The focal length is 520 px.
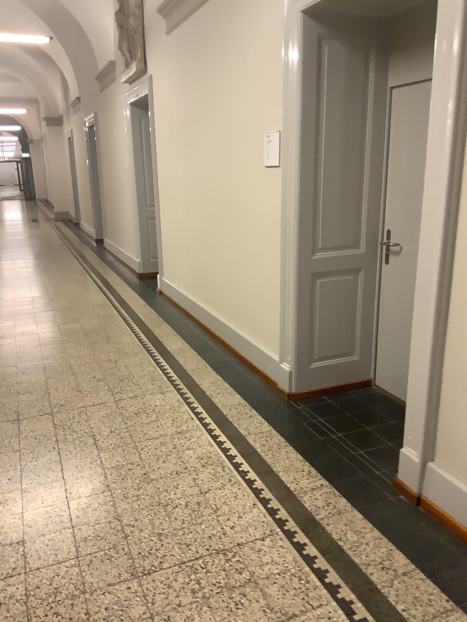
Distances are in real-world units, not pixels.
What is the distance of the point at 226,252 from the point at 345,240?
4.17ft

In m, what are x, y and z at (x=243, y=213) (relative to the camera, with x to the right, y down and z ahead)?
(0.08, -0.69, 3.93)

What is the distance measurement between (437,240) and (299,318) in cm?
139

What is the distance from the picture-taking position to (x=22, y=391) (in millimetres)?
3643

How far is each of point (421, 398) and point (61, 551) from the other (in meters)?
1.65

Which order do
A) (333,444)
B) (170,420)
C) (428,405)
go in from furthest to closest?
(170,420) → (333,444) → (428,405)

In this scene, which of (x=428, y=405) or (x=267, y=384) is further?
(x=267, y=384)

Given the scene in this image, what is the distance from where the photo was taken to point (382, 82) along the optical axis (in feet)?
10.2

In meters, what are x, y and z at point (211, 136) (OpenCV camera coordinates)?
(-0.18, -1.43, 4.38)

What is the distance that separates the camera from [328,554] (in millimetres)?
2068

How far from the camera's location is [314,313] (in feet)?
11.1

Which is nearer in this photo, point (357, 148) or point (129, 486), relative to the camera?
point (129, 486)

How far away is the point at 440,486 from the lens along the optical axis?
2.22 meters

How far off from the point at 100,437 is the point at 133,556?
3.34ft

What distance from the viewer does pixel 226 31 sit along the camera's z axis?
388 cm

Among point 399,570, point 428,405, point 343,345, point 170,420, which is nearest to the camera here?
point 399,570

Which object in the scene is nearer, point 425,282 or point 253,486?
point 425,282

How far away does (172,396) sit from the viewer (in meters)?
3.55

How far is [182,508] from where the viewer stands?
2.37m

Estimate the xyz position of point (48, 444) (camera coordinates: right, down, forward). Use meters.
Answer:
(-1.04, 0.80, 2.93)

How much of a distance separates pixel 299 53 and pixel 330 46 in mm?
198

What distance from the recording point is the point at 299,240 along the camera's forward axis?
320 cm

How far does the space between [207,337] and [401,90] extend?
264cm
